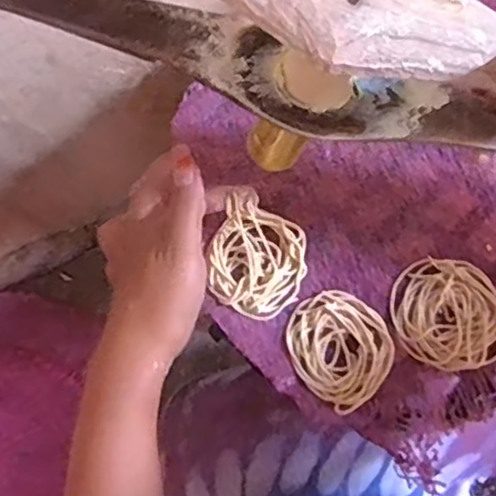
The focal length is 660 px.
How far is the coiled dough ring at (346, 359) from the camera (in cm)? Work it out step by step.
Endpoints: (294, 309), (382, 384)
Real span ≈ 7.6 cm
Apparent span = √((382 - 294)² + (384 - 309)²) = 116 px
Depth = focal length · real span / apparent span = 660 · 7.6 / 116 = 43.2 cm
